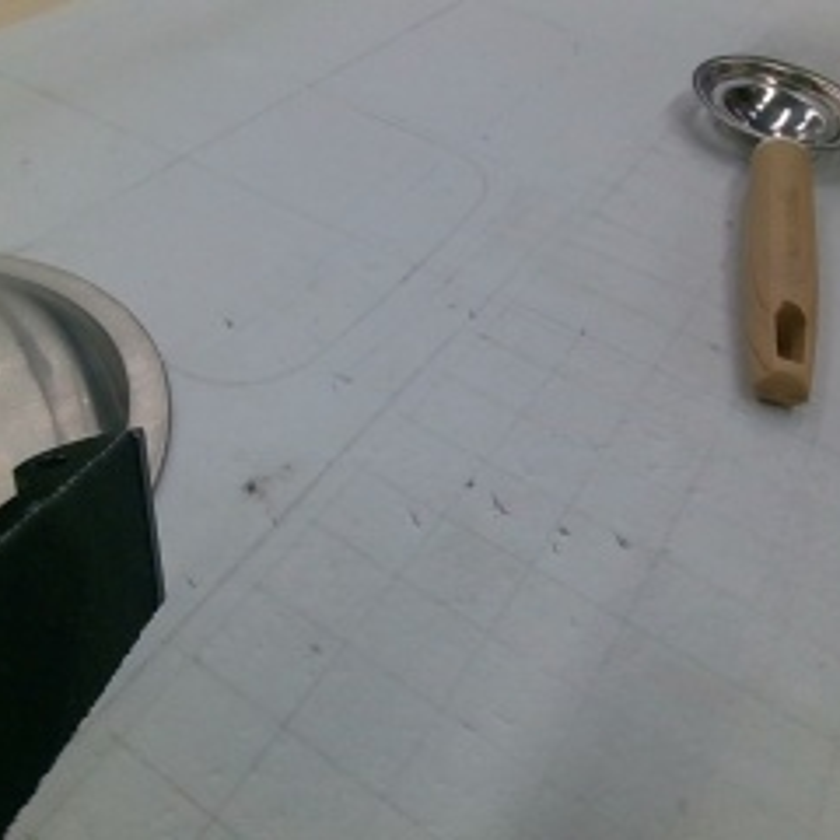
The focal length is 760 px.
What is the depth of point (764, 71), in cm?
33.6
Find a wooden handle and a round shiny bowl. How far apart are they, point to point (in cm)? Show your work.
Wooden handle: at (782, 183), depth ≈ 26.7 cm
Round shiny bowl: at (768, 96), depth ≈ 32.9 cm
Gap across the image ≈ 6.2 cm
Depth gap = 32.9 - 26.7 = 6.2 cm
Straight-line distance = √(gap across the image² + depth gap²) = √(6.2² + 6.2²) = 8.8 cm
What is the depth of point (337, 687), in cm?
15.3
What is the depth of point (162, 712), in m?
0.146
